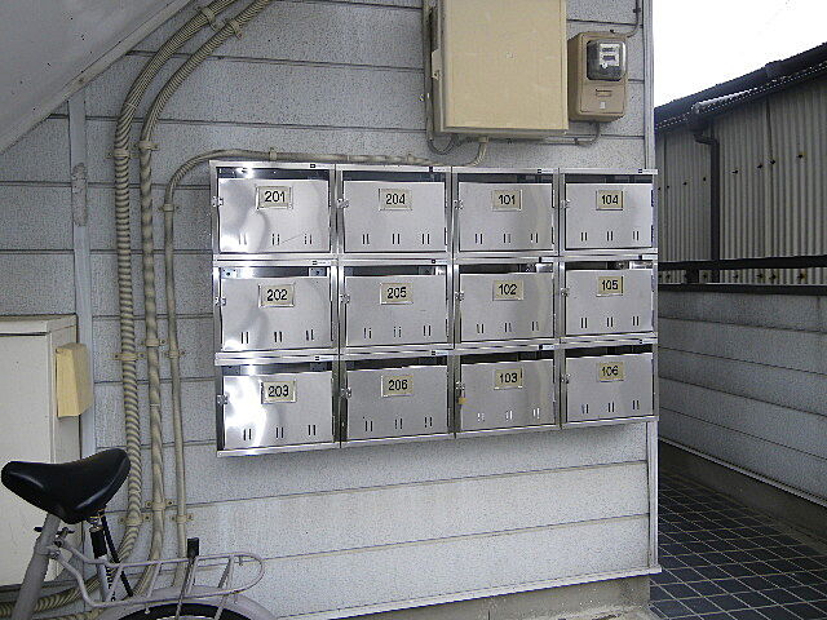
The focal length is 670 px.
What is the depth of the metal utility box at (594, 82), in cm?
208.2
